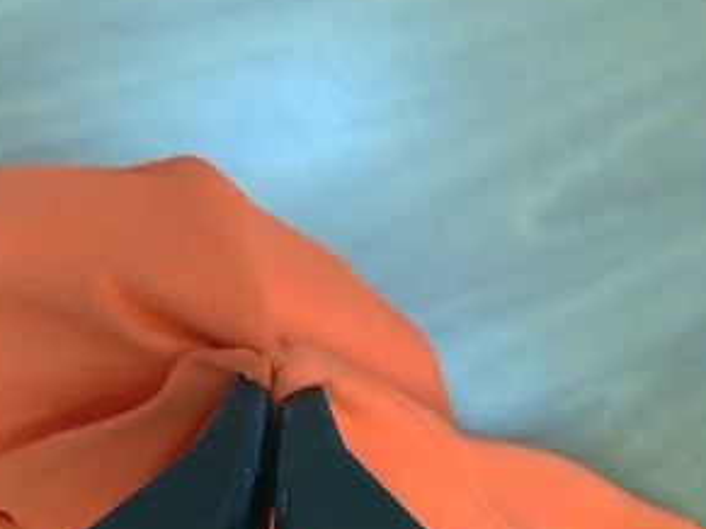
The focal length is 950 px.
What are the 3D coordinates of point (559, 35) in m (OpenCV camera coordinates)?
(0.071, -0.079, 0.330)

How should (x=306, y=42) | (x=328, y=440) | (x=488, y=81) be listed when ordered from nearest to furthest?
1. (x=328, y=440)
2. (x=306, y=42)
3. (x=488, y=81)

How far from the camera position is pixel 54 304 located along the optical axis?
6.70 inches

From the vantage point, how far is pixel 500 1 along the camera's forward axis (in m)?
0.320

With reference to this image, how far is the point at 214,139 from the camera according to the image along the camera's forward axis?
281 mm

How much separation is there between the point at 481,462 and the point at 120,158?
0.459 feet

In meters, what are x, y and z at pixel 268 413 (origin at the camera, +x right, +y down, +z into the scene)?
(-0.011, 0.019, 0.121)

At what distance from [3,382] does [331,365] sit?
0.069 metres

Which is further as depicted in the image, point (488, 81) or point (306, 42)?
point (488, 81)

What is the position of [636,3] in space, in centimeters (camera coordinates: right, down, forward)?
(10.2, -9.4, 34.4)

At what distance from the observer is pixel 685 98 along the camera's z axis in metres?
0.356

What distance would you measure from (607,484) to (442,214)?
0.107 metres

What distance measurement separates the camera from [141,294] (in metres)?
0.164

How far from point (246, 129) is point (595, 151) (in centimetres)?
13.0

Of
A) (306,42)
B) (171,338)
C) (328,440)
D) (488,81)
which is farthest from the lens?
(488,81)

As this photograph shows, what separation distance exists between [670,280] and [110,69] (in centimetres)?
21.7

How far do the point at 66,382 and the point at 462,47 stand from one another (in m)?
0.188

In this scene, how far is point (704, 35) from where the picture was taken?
1.176 feet

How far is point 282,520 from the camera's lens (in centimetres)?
8.6

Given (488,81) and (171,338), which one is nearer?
(171,338)

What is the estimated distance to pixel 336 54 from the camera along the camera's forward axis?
29.5 cm

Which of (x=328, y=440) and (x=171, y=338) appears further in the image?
(x=171, y=338)

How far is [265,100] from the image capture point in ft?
0.941
